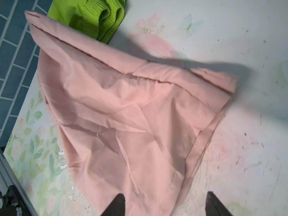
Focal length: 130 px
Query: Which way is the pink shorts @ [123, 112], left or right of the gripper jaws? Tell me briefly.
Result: That's left.
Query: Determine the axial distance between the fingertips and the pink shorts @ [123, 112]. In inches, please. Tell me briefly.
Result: 8.3 in more.
